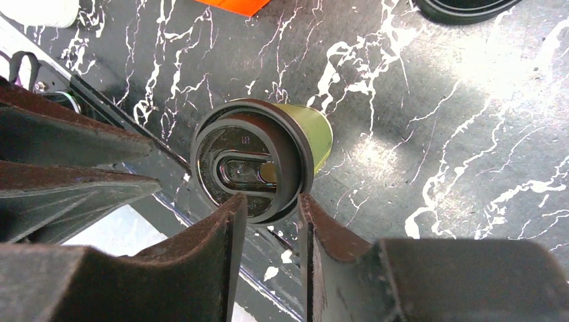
is point (229, 27) more distant from the lens than point (480, 51)
True or false?
True.
What's the z-distance of point (437, 45) from the camera in cm?
23.1
How far does the camera sit from point (389, 74) in cm?
25.1
Verify: point (356, 230) has smaller depth from the camera than point (42, 30). True or false?
True.
